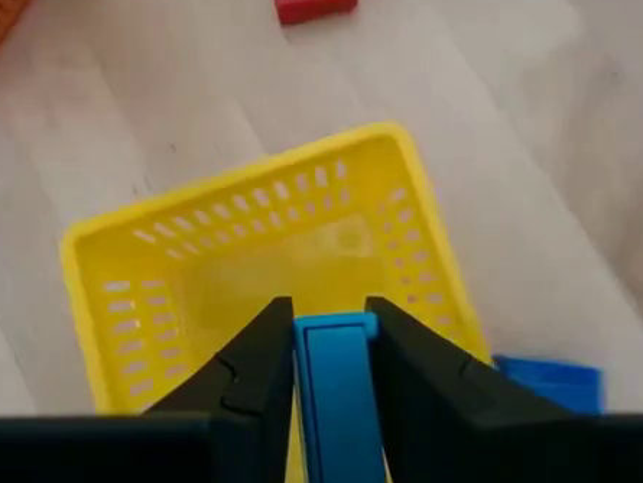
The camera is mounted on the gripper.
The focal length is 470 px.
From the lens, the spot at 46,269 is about 198 millimeters away.
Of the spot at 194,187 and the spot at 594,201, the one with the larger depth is the spot at 594,201.
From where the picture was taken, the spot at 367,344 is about 90 millimeters away.
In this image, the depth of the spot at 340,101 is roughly 200 millimeters.
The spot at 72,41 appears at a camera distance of 207 millimeters.
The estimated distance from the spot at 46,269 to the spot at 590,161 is 232 millimeters.
